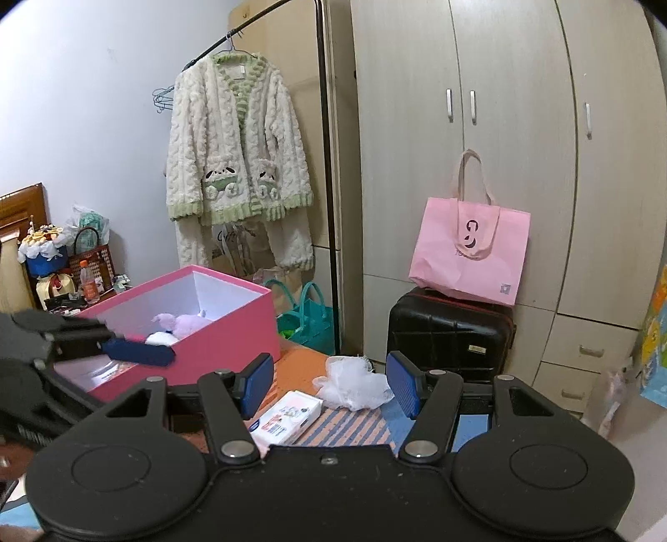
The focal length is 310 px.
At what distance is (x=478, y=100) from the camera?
0.708m

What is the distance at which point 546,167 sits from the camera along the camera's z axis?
67.2 cm

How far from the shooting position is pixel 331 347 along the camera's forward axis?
1218mm

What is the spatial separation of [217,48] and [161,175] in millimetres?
711

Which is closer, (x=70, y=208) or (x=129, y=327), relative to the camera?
(x=129, y=327)

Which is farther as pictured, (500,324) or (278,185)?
(278,185)

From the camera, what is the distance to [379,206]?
102.4cm

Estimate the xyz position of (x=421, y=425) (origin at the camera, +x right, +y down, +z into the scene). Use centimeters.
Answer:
(2.2, 3.3, 6.7)

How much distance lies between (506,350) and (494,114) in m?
0.680

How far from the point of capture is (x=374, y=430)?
32.0cm

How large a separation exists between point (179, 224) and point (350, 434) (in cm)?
96.8

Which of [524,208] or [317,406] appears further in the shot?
[524,208]

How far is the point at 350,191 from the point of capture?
126.5 centimetres

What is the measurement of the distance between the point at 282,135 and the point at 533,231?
94.2 centimetres

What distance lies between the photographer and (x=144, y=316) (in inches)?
17.61

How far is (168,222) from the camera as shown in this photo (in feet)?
4.882

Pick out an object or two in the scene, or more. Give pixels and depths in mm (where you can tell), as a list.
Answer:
- pink box (209, 334): 327 mm
- white mesh puff (354, 382)

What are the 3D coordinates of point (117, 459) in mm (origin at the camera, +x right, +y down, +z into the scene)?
(-43, 34, 45)
